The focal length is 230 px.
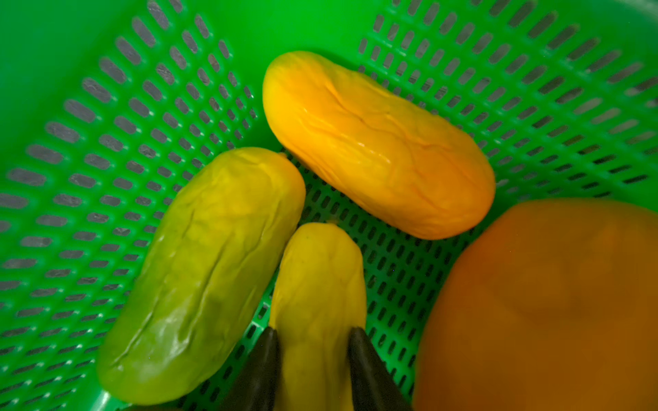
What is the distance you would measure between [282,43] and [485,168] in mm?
105

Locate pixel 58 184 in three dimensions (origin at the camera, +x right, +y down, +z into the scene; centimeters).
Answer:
(-8.5, -0.7, 7.6)

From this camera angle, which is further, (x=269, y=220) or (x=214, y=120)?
(x=214, y=120)

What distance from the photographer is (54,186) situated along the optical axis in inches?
2.94

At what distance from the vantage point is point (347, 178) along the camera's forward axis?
0.094 metres

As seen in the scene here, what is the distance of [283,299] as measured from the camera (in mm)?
84

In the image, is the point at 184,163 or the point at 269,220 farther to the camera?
the point at 184,163

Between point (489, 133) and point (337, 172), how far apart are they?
80 millimetres

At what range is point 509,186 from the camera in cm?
12.9

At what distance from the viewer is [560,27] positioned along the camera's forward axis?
0.075 m

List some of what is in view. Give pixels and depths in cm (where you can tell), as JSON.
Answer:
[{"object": "green mango", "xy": [199, 270], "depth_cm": 8.3}, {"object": "small yellow mango", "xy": [317, 277]}, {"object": "green basket", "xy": [107, 107], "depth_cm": 7.7}]

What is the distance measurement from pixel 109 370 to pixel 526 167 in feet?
0.648

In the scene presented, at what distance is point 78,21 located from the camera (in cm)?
6.3

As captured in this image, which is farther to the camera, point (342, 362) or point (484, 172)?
point (484, 172)

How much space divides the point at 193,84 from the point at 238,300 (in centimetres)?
8.9

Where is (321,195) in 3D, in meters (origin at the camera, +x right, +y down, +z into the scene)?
(0.003, -0.006, 0.138)

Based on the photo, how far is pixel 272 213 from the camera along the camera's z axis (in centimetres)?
9.2

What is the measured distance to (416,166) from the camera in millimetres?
88
